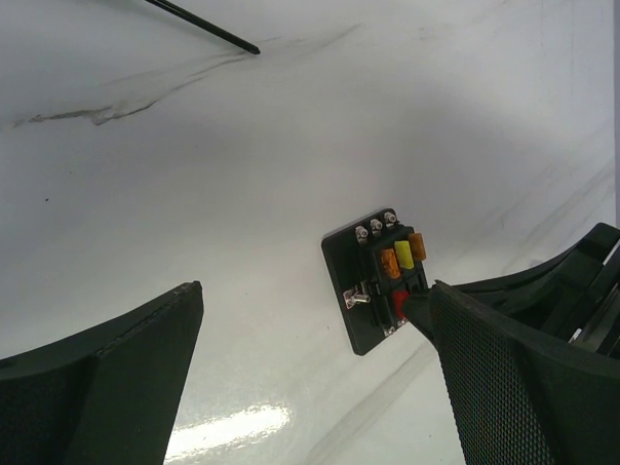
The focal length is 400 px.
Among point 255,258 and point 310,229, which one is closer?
point 255,258

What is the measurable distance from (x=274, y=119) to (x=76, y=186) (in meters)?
0.113

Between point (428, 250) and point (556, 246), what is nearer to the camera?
point (428, 250)

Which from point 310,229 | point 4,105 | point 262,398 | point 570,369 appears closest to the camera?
point 570,369

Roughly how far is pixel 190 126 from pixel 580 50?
577 mm

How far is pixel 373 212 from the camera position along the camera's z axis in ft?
0.944

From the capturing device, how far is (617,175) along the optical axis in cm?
61.7

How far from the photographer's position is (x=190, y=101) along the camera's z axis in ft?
0.688

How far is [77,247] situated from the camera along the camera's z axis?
0.177 meters

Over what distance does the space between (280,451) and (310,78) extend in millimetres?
230

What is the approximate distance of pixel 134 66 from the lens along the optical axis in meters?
0.193

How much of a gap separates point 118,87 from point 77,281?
9.1 centimetres

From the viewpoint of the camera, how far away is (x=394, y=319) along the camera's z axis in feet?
0.877

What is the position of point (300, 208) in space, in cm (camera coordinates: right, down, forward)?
(-0.6, -1.5, 25.0)

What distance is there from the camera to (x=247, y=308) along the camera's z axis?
8.90 inches

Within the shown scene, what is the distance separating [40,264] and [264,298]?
0.363 ft

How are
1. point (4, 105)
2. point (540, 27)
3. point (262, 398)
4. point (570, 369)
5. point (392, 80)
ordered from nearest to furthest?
point (570, 369) < point (4, 105) < point (262, 398) < point (392, 80) < point (540, 27)

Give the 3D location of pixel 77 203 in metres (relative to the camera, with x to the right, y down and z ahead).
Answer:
(-0.102, -0.013, 0.177)

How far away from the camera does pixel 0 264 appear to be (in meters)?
0.160

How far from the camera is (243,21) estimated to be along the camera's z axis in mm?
230

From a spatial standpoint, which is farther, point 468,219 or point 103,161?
point 468,219

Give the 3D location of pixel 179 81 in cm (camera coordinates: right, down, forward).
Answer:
(-6.7, -7.7, 20.6)

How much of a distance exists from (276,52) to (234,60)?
0.030m
